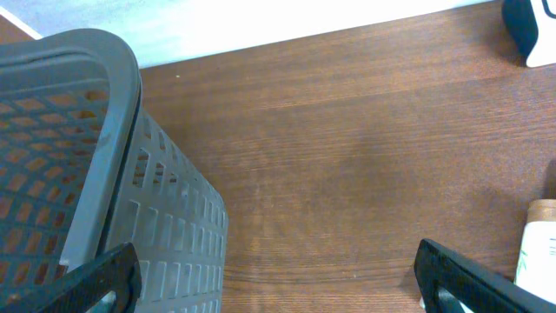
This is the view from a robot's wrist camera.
left or right from the gripper to the grey basket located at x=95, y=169:
Left
TCP approach offset of the grey basket:
5.5 cm
